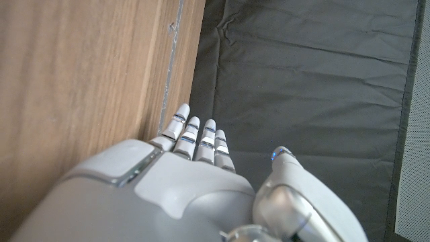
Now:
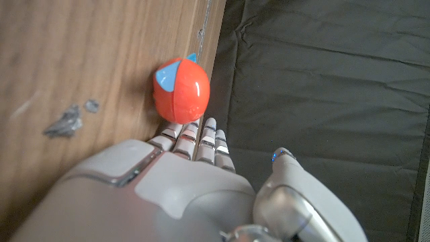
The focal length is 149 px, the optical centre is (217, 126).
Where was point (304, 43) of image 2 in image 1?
[286, 40]
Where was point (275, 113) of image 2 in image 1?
[260, 111]
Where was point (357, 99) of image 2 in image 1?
[338, 96]
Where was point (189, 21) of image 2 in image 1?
[154, 11]
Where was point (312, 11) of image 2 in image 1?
[293, 8]
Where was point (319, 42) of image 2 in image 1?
[301, 40]
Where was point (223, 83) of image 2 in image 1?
[206, 82]
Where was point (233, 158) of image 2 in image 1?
hidden
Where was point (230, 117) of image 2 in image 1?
[215, 117]
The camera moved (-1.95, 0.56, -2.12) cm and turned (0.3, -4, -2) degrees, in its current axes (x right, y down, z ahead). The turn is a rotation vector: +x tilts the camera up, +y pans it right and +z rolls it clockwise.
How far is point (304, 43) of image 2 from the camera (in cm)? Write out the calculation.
In image 1: (286, 40)
Lens distortion: small, but non-square pixels can throw off triangulation
Depth by eye ≈ 55.5 cm
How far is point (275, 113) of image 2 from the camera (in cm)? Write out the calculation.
In image 1: (260, 111)
Lens distortion: small
With the camera's turn undone = (260, 111) rotated by (-0.3, 4, 2) degrees = (272, 113)
Shift in x = 272 − 275 = -3 px, too small to triangulate
Depth by eye ≈ 55.9 cm
